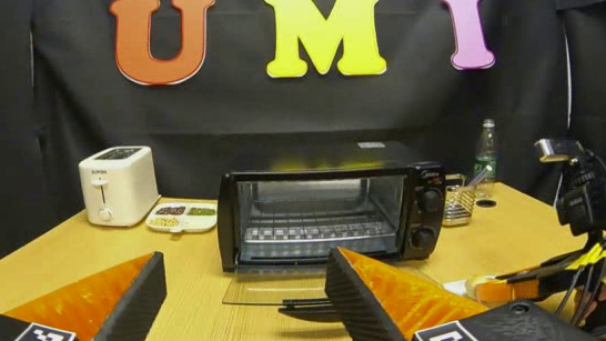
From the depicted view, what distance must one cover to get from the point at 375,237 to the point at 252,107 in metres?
0.531

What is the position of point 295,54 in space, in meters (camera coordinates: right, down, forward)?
(-0.014, -0.341, 0.884)

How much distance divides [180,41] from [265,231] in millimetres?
622

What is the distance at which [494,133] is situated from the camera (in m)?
0.754

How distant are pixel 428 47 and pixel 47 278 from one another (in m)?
1.061

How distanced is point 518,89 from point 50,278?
4.241 ft

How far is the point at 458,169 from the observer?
999 millimetres

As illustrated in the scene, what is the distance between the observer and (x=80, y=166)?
583mm

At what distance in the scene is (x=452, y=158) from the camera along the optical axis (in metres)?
0.986

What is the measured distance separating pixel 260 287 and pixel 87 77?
777 mm

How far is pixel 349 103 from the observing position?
92.2 cm

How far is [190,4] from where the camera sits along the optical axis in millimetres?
817

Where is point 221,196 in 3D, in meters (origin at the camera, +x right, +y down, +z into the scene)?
(-0.108, 0.041, 0.470)

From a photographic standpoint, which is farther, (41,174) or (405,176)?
(41,174)

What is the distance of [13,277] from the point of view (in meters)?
0.386

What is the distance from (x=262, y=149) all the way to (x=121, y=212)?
0.419 m

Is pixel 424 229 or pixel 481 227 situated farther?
pixel 481 227

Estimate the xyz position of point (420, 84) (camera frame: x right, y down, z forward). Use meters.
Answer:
(0.332, -0.253, 0.922)

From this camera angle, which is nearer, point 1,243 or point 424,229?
point 424,229

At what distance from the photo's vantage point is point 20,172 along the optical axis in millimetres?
756

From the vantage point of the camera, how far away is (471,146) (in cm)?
98.5

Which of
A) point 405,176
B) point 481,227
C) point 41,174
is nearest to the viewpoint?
point 405,176

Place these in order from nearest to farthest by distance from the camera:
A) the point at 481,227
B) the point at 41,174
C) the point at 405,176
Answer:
the point at 405,176, the point at 481,227, the point at 41,174
